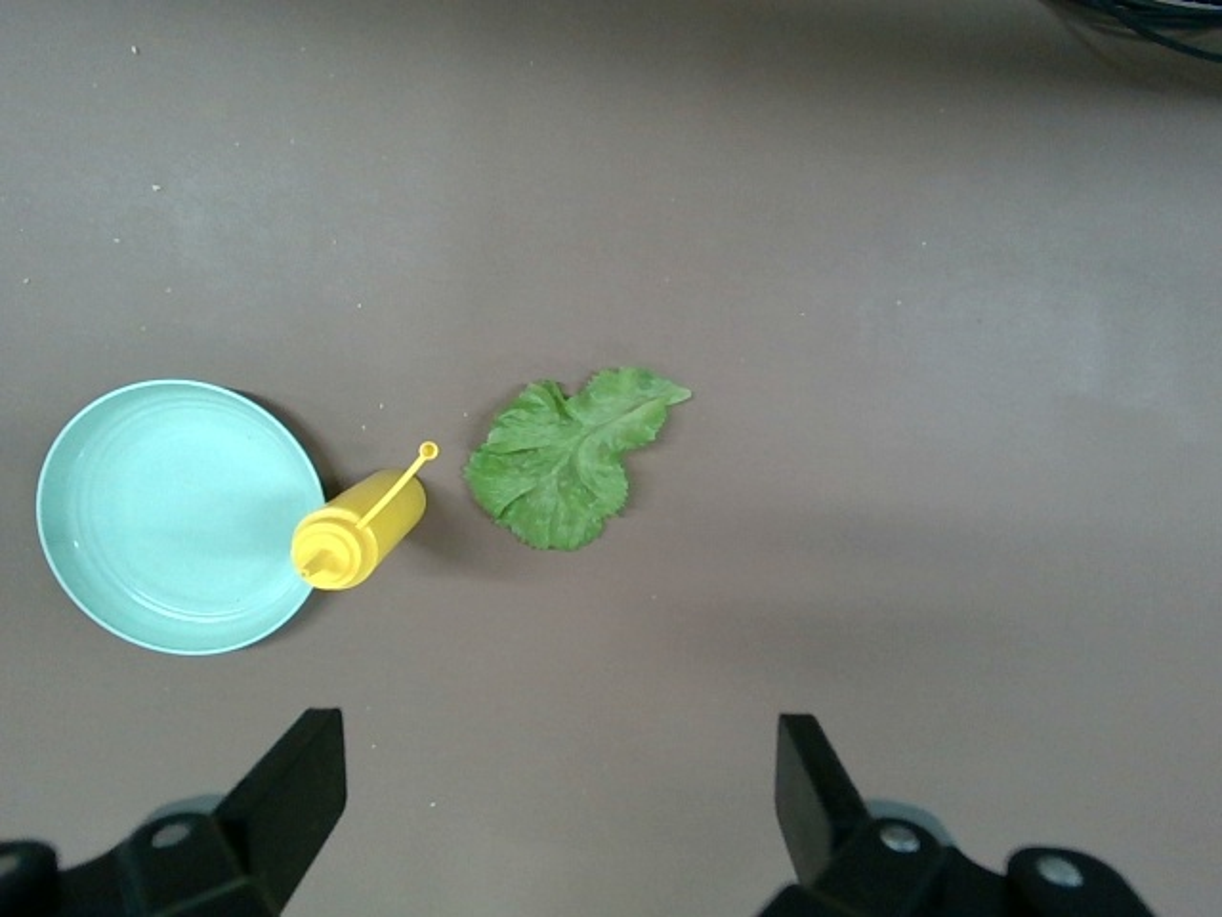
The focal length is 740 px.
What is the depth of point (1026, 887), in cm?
9.3
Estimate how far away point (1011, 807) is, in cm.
61.2
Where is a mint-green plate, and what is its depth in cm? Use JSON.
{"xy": [176, 491], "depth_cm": 53.1}
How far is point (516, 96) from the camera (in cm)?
50.9
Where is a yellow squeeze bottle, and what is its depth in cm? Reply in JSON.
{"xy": [346, 535], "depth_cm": 39.6}
